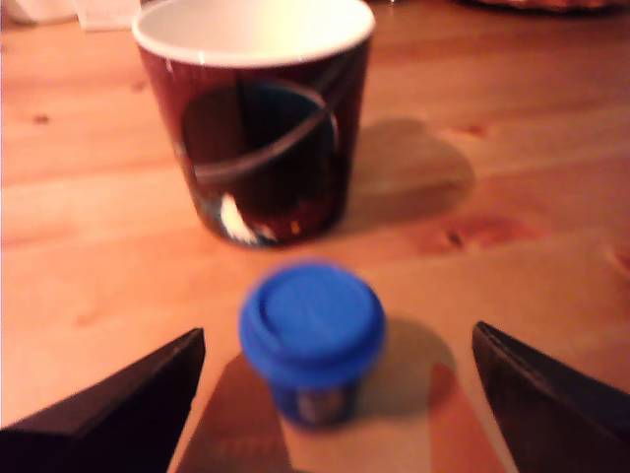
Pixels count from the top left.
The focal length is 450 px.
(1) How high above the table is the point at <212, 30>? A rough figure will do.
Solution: Its height is 7 centimetres.
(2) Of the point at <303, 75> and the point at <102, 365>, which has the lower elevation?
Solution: It's the point at <102, 365>.
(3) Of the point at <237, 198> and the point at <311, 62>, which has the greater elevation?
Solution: It's the point at <311, 62>.
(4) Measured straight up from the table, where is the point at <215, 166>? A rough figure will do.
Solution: Its height is 4 centimetres.
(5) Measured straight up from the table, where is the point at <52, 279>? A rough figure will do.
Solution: It's 0 centimetres up.
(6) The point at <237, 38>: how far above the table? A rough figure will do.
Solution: It's 6 centimetres up.
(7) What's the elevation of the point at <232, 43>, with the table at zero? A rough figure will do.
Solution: It's 6 centimetres up.
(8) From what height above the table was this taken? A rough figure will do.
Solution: The camera is at 13 centimetres.
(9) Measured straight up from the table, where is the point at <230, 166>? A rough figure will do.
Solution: Its height is 4 centimetres.
